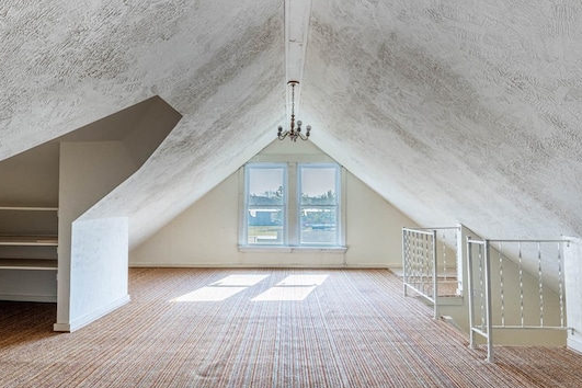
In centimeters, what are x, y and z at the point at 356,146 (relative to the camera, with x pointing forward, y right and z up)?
(467, 80, 59)

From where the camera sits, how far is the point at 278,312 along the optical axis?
12.6ft

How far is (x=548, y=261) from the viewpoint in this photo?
12.3 feet

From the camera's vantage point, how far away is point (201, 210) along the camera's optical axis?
6954 millimetres

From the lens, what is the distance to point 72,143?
3311 millimetres

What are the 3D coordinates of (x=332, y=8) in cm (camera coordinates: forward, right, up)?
(216, 23, 106)

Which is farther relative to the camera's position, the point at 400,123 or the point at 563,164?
the point at 400,123

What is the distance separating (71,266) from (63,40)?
2413 mm

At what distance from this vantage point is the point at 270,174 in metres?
7.17

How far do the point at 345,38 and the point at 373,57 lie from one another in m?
0.21

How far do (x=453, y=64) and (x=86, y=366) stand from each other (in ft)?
9.50

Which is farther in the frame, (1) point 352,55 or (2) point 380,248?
(2) point 380,248

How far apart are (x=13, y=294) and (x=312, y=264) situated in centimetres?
447

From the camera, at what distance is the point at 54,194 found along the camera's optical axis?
12.6 ft

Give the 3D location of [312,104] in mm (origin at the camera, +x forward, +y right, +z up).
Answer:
(4344, 247, 1026)

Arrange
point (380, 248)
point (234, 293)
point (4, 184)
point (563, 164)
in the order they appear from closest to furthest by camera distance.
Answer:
point (563, 164) → point (4, 184) → point (234, 293) → point (380, 248)

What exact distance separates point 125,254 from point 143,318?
34.9 inches

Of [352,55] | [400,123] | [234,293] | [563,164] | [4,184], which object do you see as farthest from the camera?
[234,293]

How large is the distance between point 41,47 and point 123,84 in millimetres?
617

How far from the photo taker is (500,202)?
10.6 ft

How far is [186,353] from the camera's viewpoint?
2.73m

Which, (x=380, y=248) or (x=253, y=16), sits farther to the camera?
(x=380, y=248)

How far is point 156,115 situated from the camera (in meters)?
3.03
